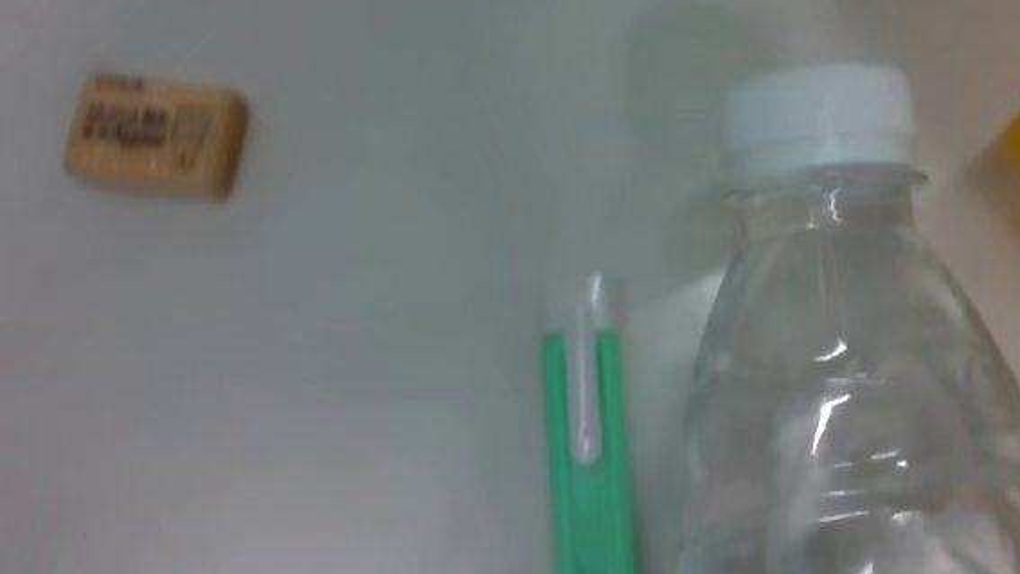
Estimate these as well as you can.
Measured across, the eraser comes to 2.3 centimetres.
The distance from the camera to the bottle is 17.9 centimetres.
The eraser has a depth from the camera of 22.8 centimetres.
